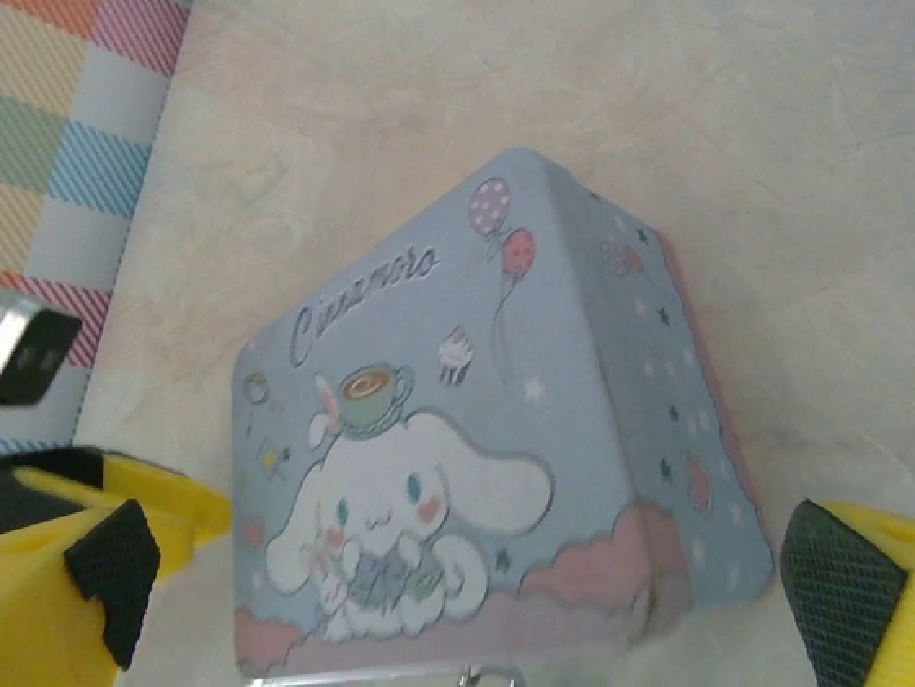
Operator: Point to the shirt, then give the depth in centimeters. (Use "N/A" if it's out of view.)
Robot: N/A
